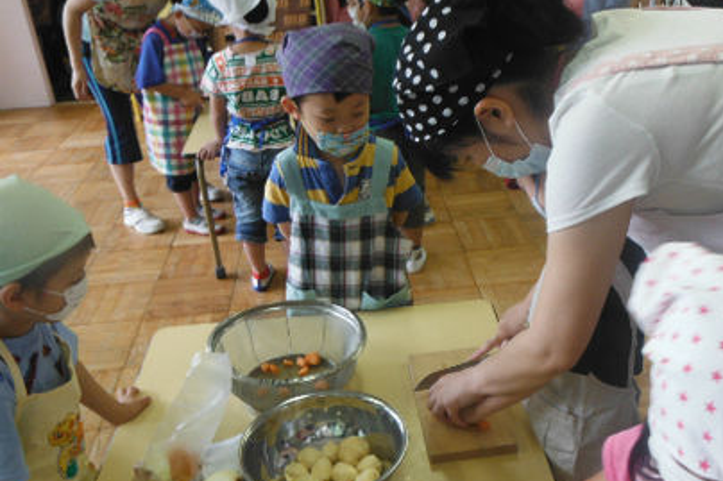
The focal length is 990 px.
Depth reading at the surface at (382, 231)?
2.26 meters

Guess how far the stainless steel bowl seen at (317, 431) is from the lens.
1.51 meters

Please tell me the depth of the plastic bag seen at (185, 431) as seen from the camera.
1.48 meters

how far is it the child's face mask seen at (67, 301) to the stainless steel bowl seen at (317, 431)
0.43 meters

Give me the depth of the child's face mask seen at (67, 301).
1.50 meters

